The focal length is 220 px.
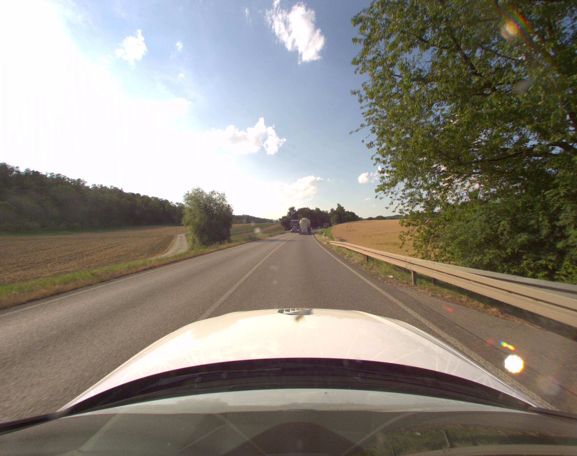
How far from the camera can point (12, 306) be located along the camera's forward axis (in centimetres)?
448

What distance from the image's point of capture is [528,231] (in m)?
5.73

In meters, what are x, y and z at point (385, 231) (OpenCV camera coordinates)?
(28.45, 1.54, 66.23)

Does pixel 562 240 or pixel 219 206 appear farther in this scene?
pixel 219 206

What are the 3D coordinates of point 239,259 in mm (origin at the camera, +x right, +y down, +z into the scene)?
(-2651, 1622, 10782)

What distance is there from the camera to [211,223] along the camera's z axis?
29.6 metres

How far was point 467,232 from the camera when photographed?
6245mm

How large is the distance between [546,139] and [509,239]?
2.66 meters

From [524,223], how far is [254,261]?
9160mm

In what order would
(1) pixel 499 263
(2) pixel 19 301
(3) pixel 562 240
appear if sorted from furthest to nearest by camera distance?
(1) pixel 499 263, (3) pixel 562 240, (2) pixel 19 301

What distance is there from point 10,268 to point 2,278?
27.6 feet

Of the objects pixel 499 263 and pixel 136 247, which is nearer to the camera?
pixel 499 263

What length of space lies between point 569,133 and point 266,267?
813 centimetres

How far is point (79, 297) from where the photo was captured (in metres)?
4.99

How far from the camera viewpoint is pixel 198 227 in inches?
1139

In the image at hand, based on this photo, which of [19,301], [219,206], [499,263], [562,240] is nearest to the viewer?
[19,301]

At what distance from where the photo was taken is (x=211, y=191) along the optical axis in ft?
99.1

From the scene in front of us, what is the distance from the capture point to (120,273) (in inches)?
289

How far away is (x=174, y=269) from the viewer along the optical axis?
27.5ft

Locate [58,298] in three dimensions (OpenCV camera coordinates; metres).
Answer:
(-5.32, 1.62, 4.91)

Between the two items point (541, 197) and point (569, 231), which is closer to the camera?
point (569, 231)

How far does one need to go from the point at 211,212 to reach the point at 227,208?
2839 mm

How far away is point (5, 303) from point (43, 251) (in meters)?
53.8
